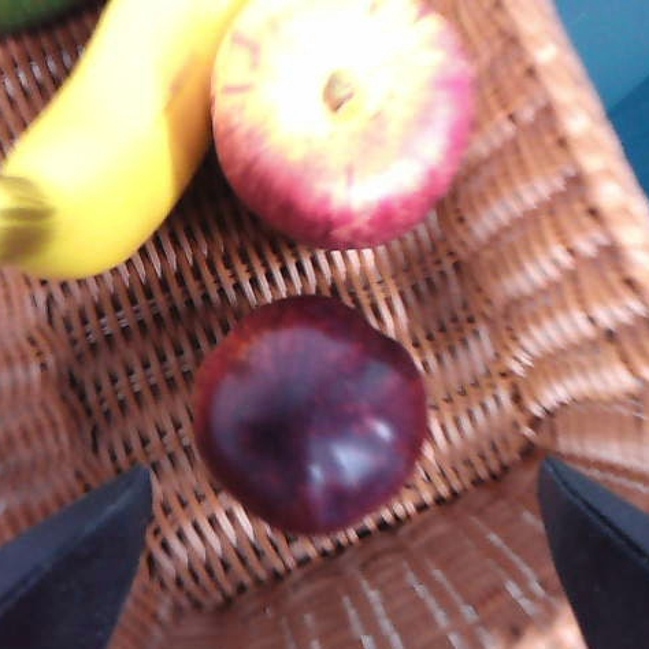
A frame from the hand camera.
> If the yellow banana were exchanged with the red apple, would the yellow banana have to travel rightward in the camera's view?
yes
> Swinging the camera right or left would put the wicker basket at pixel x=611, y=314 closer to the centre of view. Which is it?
right
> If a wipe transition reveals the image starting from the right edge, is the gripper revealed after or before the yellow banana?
before
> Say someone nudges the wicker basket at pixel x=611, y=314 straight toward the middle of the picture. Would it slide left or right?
left
